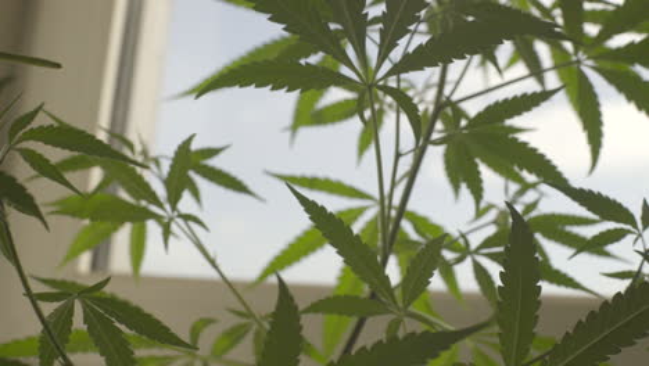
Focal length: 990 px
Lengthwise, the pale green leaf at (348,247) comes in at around 0.072m.
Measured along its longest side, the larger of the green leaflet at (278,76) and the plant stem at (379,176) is the plant stem.
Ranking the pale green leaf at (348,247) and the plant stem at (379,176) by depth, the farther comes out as the plant stem.
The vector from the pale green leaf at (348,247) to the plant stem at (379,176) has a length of 0.108m.
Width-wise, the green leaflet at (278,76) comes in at 0.013m.
